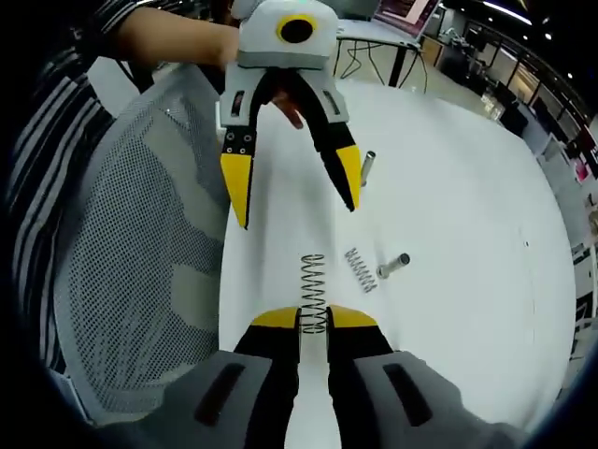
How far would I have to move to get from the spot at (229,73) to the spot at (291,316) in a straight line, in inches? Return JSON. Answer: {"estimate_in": 6.9}
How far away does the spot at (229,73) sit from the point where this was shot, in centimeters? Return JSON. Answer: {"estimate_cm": 11.3}
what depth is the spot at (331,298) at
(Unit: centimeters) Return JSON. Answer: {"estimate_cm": 20.0}
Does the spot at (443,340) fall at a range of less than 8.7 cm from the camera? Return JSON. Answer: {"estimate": false}
